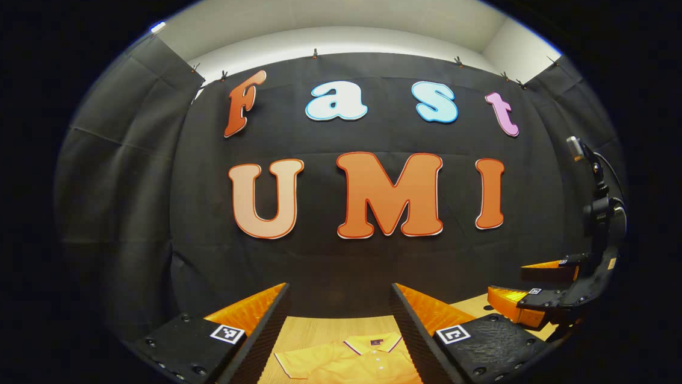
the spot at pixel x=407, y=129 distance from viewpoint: 696 mm
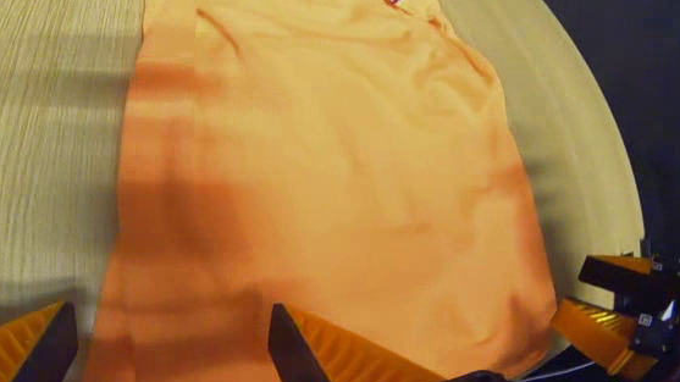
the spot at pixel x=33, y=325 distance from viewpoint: 100 mm
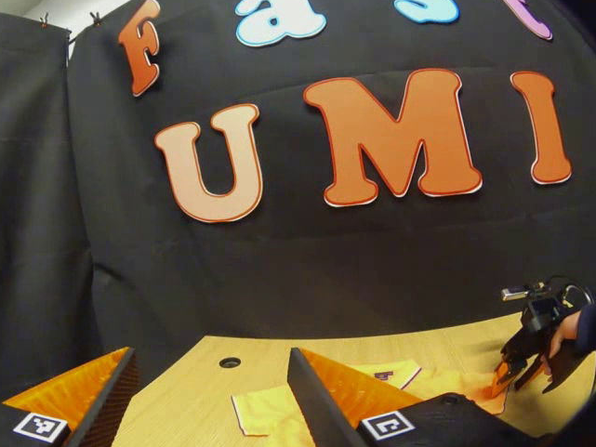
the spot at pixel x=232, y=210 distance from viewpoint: 733 mm
